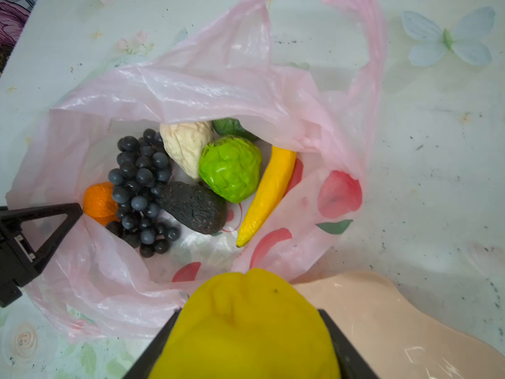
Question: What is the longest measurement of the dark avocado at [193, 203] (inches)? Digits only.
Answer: 3.2

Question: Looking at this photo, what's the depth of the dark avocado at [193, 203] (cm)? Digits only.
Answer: 23.4

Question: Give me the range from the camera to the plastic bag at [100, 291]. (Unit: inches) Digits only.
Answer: 8.8

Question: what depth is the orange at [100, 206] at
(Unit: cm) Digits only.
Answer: 26.3

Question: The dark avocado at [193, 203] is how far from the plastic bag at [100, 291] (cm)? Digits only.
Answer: 12.9

